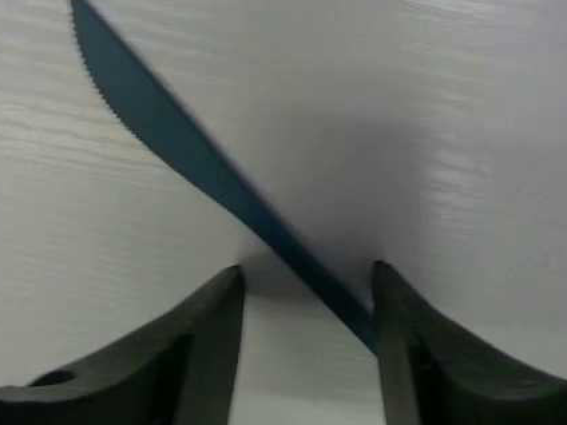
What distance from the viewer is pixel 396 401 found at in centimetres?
9.4

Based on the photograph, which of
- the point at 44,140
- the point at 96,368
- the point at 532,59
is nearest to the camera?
the point at 96,368

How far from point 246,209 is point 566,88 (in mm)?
89

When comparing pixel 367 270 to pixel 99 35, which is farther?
pixel 367 270

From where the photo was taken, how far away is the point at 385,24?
4.87 inches

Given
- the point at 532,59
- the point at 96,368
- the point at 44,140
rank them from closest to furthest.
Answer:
the point at 96,368 → the point at 532,59 → the point at 44,140

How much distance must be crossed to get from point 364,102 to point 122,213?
7.6 centimetres

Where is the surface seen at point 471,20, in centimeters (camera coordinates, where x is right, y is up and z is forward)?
(4.4, 4.5, 12.1)

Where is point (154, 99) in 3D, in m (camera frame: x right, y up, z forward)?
(-0.033, 0.029, 0.138)

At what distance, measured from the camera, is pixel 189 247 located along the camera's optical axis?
0.523 feet

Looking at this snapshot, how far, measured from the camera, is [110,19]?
0.132 metres

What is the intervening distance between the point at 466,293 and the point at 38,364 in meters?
0.145

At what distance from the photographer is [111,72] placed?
0.137m

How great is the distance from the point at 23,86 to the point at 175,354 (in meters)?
0.094

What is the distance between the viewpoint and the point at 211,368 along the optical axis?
0.100 m

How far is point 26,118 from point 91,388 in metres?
0.103

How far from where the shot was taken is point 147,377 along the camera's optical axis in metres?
0.077

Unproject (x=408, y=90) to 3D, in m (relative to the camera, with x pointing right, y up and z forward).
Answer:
(0.031, 0.031, 0.130)

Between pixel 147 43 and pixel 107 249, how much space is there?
0.209 feet

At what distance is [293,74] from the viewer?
132 mm

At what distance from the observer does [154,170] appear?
0.149 m

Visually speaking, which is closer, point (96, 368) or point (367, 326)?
point (96, 368)

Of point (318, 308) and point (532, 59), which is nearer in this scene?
point (532, 59)
